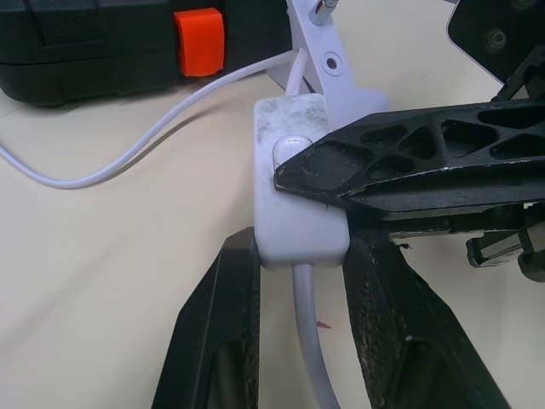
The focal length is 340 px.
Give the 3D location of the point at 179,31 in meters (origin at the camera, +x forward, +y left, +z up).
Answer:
(0.213, 0.060, 0.112)

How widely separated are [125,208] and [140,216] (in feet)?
0.034

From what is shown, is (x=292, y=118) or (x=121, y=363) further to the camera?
(x=121, y=363)

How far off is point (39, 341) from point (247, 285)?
4.47 inches

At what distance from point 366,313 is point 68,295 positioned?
13.1 cm

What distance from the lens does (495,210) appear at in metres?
0.094

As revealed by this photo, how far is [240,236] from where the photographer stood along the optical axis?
0.086 m

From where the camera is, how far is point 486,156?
7.2cm

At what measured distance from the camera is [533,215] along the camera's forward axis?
0.090m

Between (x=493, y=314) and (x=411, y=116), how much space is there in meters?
0.125

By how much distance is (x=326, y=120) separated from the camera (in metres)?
0.098

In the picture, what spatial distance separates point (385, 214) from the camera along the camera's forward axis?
0.081m

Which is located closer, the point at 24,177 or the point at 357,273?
the point at 357,273

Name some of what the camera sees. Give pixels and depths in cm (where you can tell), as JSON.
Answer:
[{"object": "switch", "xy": [293, 225], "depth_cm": 8.2}, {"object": "thin white cord", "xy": [128, 158]}]

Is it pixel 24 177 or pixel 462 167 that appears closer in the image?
pixel 462 167

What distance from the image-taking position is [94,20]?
0.611 feet

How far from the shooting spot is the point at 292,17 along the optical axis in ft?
0.749

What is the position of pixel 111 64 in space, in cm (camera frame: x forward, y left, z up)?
(20.7, 10.1, 8.8)
